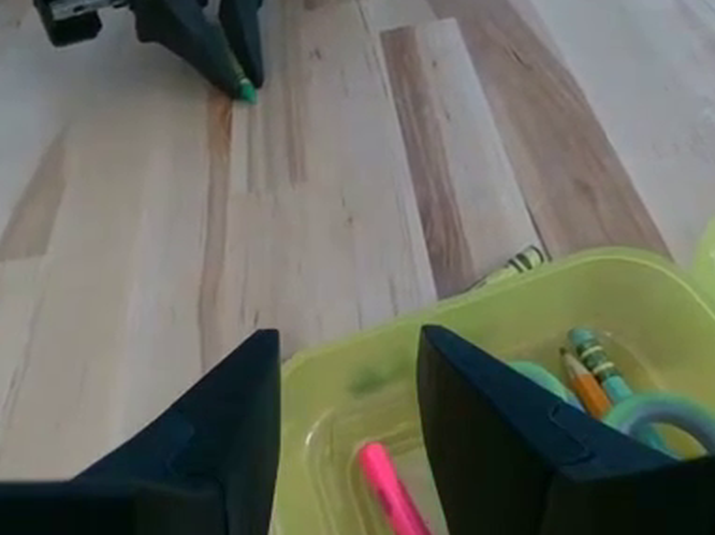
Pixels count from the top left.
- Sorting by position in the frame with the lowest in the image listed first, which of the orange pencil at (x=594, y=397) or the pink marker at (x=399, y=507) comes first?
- The pink marker
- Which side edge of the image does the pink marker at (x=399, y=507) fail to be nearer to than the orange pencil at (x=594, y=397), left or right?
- Right
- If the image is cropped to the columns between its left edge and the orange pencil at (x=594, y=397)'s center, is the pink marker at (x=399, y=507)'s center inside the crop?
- Yes
